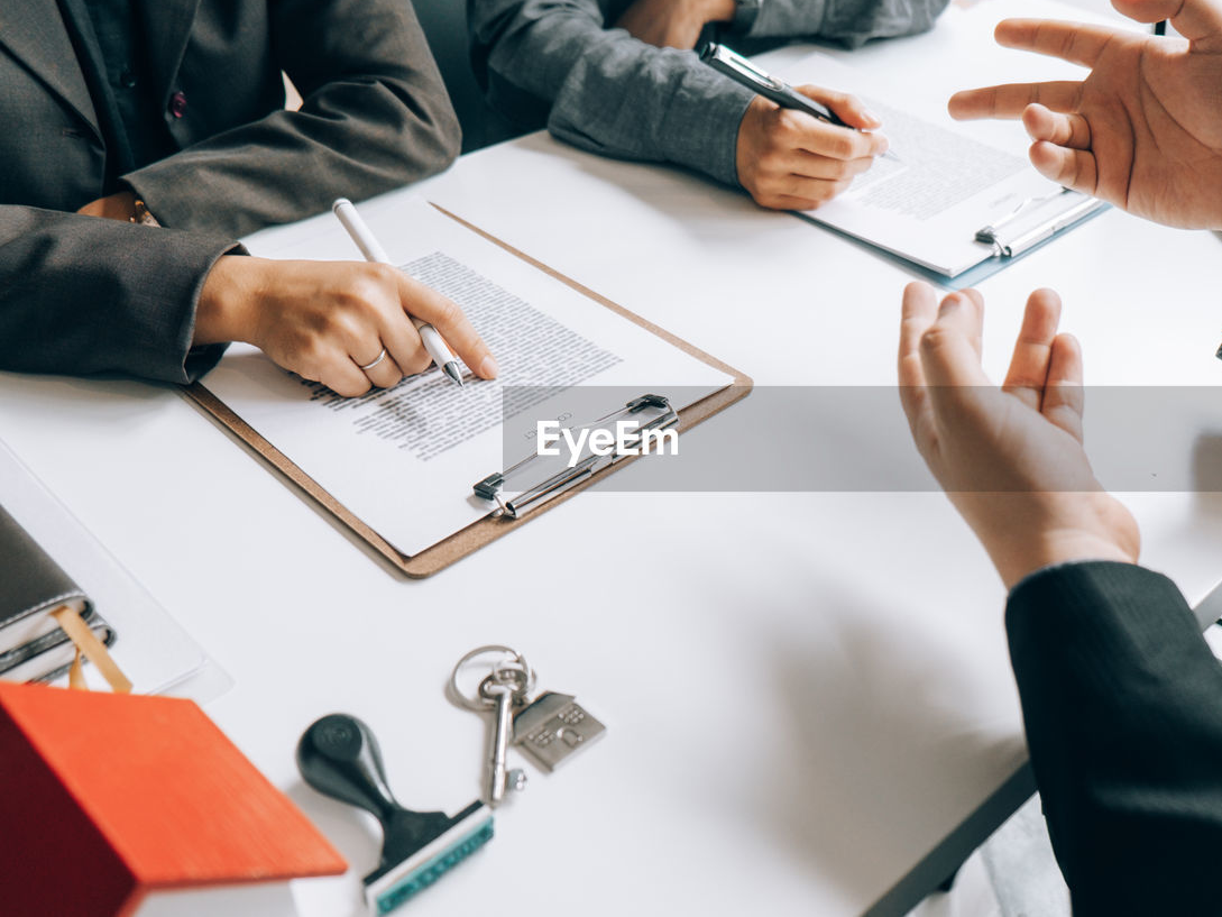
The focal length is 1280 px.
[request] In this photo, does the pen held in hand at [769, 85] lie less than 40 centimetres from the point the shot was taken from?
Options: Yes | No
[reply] No
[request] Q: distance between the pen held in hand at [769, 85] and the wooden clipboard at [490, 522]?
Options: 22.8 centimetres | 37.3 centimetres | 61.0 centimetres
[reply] 37.3 centimetres
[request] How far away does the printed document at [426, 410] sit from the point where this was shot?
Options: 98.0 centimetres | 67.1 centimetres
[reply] 67.1 centimetres
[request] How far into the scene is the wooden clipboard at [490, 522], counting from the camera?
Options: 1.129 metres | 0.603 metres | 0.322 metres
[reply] 0.603 metres
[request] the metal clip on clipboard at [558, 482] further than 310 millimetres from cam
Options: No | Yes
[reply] Yes
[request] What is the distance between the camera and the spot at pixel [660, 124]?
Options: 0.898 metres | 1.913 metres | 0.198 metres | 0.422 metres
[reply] 0.898 metres
